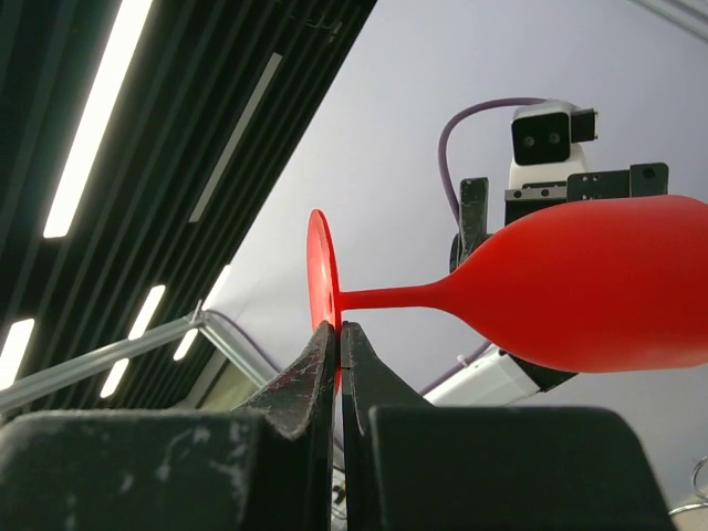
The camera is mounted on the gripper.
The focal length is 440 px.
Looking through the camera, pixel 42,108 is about 1.53 meters away.
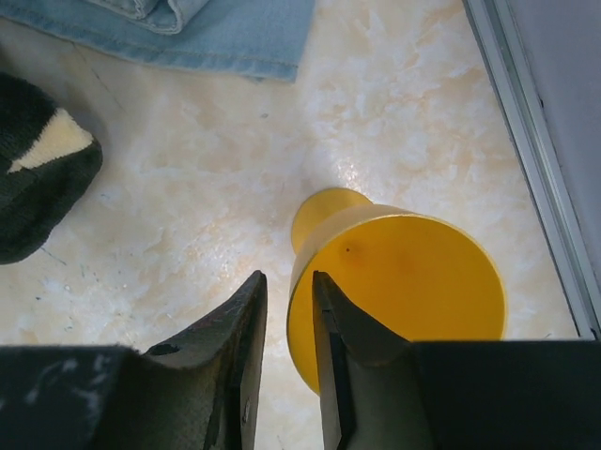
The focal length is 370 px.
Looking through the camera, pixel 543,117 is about 0.29 meters away.
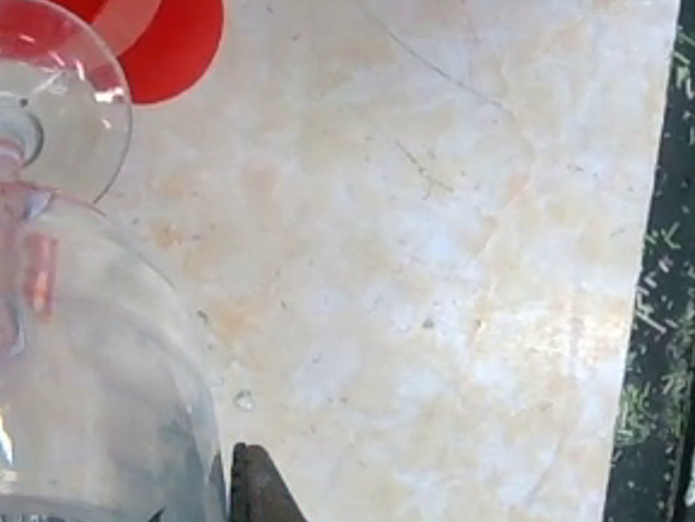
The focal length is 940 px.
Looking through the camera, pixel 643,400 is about 0.44 meters away.
